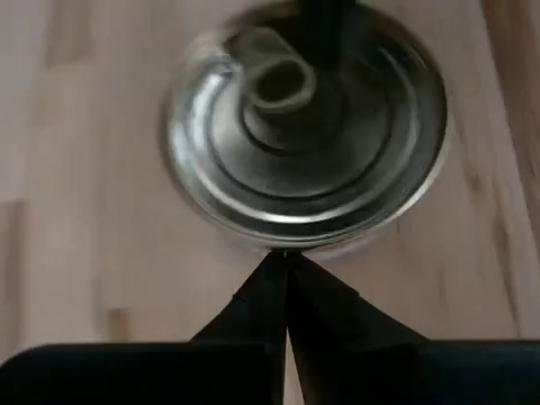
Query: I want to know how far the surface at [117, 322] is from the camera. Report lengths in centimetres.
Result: 16.3
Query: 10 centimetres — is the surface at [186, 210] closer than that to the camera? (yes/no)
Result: no
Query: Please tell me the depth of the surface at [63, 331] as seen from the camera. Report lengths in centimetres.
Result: 16.7
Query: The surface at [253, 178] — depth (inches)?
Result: 5.8
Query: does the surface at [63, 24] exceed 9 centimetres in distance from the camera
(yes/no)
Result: yes
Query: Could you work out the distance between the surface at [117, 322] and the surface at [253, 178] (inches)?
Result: 3.6
